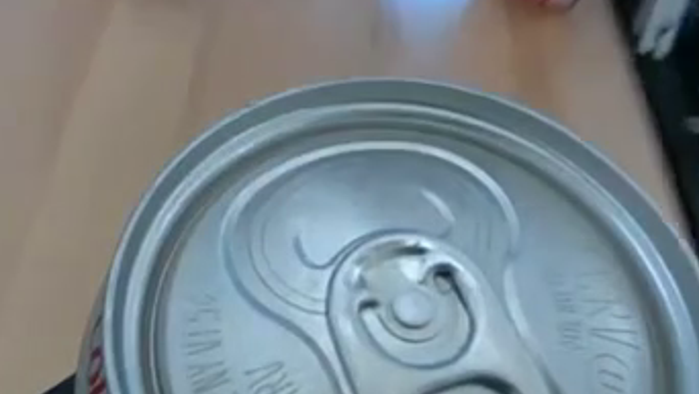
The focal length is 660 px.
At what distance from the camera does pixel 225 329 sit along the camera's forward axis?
2.75 inches

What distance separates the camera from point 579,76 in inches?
17.65

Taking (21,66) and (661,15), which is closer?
(21,66)

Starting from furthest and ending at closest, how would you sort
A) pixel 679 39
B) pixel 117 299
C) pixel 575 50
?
pixel 679 39 → pixel 575 50 → pixel 117 299

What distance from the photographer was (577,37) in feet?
1.561

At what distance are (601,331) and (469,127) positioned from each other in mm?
29

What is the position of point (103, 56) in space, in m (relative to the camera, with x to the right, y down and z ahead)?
(-0.118, -0.067, 0.309)

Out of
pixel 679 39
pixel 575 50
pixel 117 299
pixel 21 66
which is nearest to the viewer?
pixel 117 299

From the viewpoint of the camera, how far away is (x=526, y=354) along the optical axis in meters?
0.075

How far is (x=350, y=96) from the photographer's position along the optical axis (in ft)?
0.288

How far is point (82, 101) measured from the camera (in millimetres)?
288

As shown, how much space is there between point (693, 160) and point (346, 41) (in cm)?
22.4

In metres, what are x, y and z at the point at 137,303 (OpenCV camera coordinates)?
(-0.023, 0.012, 0.069)

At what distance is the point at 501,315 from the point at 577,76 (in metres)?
0.401

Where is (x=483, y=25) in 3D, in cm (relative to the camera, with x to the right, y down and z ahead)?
(8.2, -10.7, 44.3)

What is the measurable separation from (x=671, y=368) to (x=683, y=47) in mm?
610

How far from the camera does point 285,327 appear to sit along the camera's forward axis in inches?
2.80

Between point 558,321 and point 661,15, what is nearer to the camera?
point 558,321

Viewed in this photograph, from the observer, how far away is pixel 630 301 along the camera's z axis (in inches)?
3.13

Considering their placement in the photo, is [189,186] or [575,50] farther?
[575,50]

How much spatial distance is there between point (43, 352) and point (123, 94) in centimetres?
13.2

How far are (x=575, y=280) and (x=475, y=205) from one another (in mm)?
14

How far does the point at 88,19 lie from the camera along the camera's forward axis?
320mm
